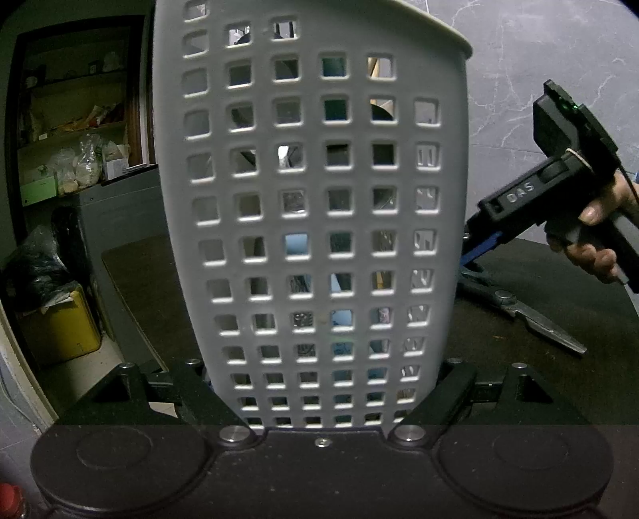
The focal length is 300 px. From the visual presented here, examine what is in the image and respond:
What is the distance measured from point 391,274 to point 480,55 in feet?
1.585

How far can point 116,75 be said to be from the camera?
1.268 m

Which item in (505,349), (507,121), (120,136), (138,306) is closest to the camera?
(505,349)

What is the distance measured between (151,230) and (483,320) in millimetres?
1127

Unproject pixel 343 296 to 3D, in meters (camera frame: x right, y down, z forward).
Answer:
(0.005, 0.005, 0.070)

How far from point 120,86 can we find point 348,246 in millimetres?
2178

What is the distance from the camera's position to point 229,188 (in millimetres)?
60

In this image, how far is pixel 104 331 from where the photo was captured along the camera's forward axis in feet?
4.508

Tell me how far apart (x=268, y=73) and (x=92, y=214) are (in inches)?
43.39

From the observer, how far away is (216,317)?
0.236ft

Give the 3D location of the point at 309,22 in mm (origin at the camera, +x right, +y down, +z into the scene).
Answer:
(-2, -51, 45)

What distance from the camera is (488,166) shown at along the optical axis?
0.386m

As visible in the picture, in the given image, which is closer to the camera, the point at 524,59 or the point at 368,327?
the point at 368,327

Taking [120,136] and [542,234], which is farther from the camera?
[120,136]

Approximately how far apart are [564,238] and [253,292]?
24.6 cm

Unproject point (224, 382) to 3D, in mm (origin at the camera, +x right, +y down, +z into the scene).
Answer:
(-28, 31, 79)

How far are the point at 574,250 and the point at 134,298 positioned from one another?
406 mm

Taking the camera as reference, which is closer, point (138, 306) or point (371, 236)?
point (371, 236)

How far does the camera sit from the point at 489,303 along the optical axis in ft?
0.708

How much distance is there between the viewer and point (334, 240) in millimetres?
66

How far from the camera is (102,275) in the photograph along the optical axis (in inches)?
35.12

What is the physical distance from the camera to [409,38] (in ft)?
0.152

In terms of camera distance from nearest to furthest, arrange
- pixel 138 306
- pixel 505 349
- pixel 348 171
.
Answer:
pixel 348 171 < pixel 505 349 < pixel 138 306
